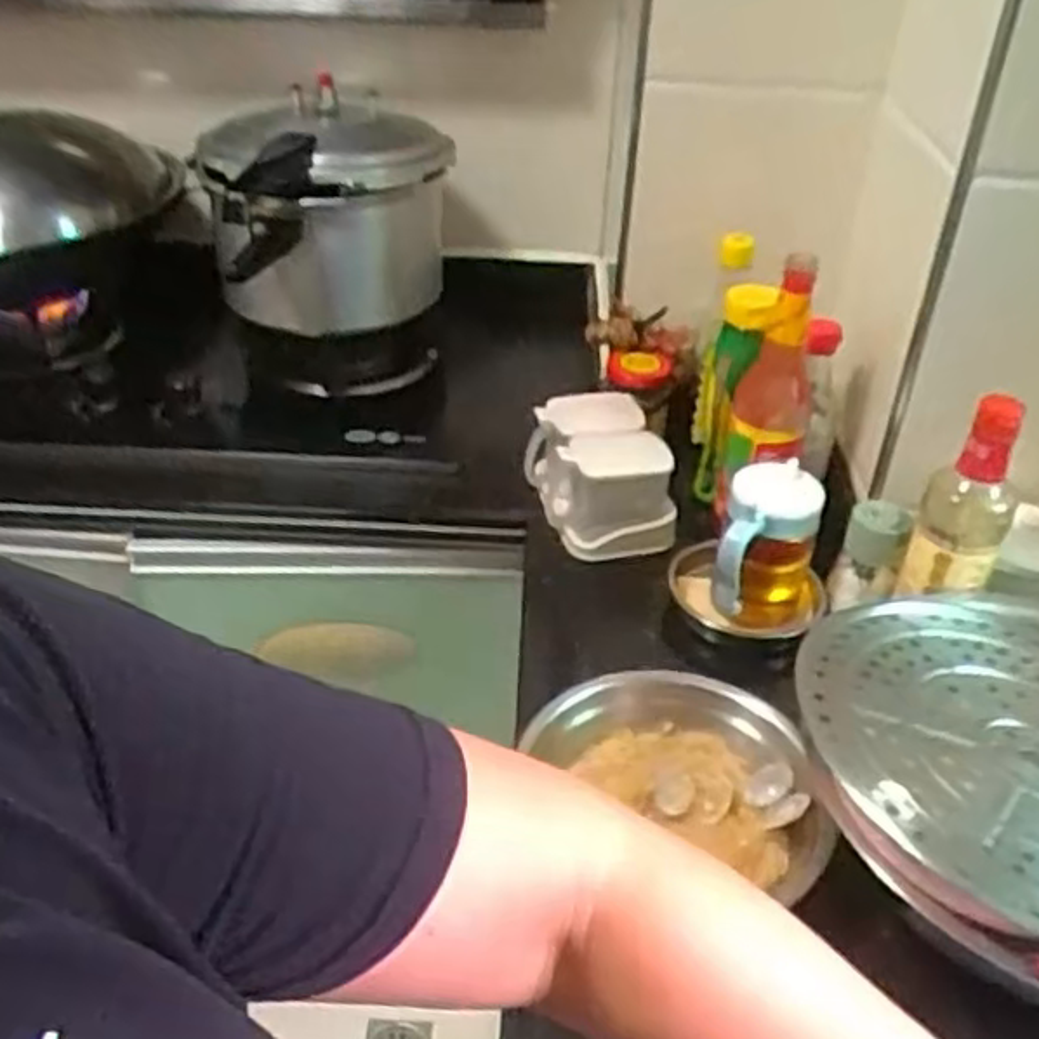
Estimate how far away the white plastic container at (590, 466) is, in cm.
104.6
